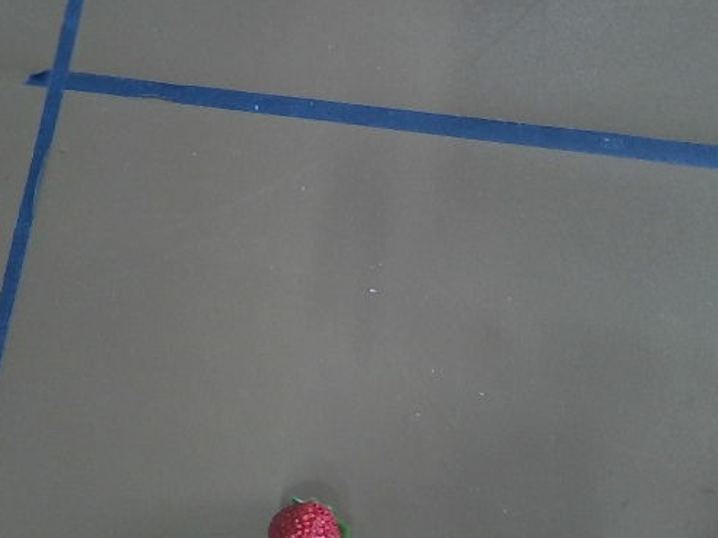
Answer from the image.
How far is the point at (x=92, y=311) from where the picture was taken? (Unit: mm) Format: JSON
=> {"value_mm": 338}
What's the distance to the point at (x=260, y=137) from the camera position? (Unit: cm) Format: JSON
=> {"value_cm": 32.8}
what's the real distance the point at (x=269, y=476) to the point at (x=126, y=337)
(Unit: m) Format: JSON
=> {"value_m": 0.098}
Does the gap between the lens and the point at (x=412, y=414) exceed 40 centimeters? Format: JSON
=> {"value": false}
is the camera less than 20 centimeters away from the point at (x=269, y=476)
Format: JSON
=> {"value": false}
